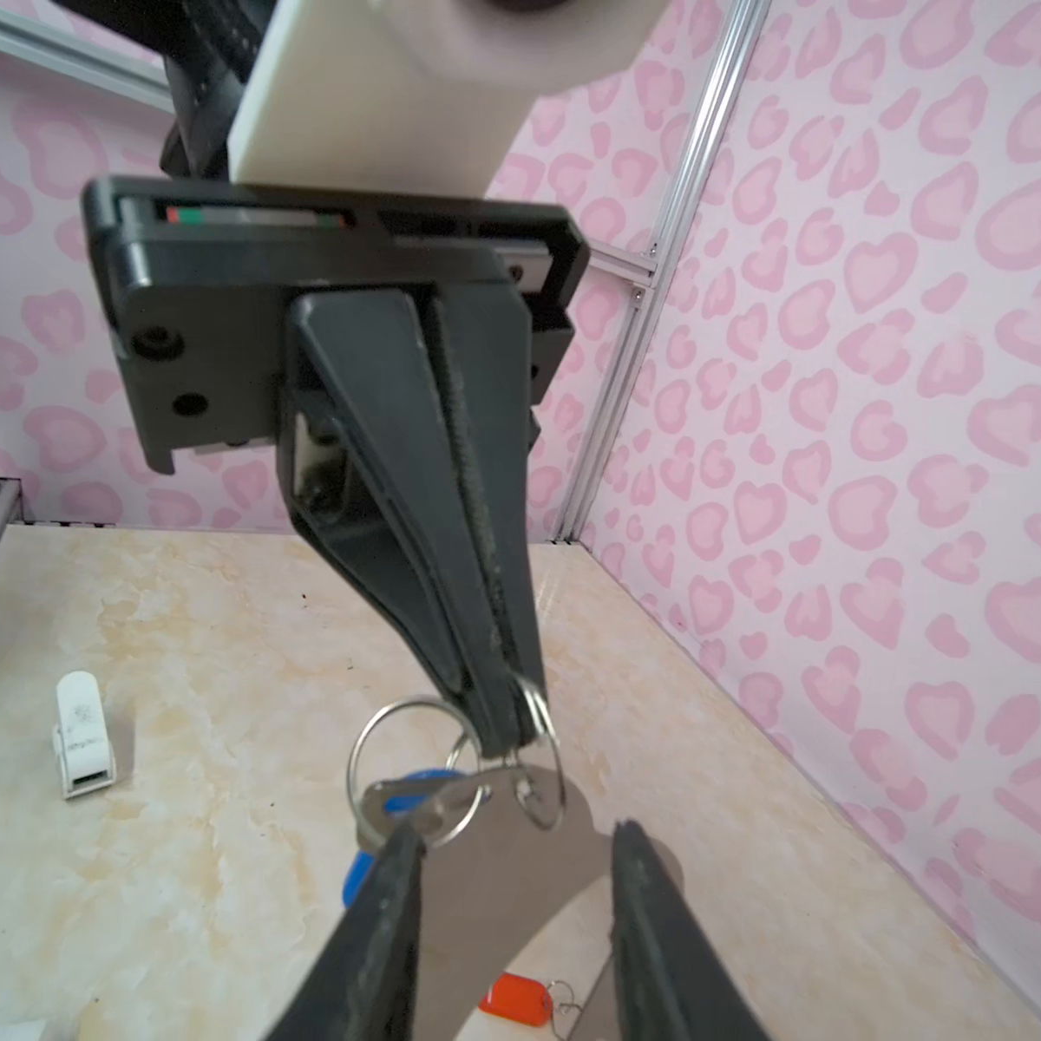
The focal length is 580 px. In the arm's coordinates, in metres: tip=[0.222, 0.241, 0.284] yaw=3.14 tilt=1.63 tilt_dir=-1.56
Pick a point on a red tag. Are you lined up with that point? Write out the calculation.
Red tag: at (516, 996)
Going straight down, the gripper lands at: (497, 886)
Gap right in the image ~ 0.084 m
Gap up in the image ~ 0.142 m (measured parallel to the ground, though from here the point appears below the landing spot)
Image right, in the arm's axes = (cos(yaw), sin(yaw)) = (cos(3.14), sin(3.14)) = (-1.000, 0.002)
Image up, in the arm's axes = (-sin(yaw), cos(yaw)) = (-0.002, -1.000)
Move = gap right * image right + gap up * image up = 0.084 * (-1.000, 0.002) + 0.142 * (-0.002, -1.000) = (-0.084, -0.142) m
Goal = tip + move = (0.222, 0.241) + (-0.084, -0.142) = (0.138, 0.099) m
Distance to move = sqrt((-0.084)**2 + (-0.142)**2) = 0.165 m
Lined up (within 0.02 m)? 0.165 >= 0.02, so no
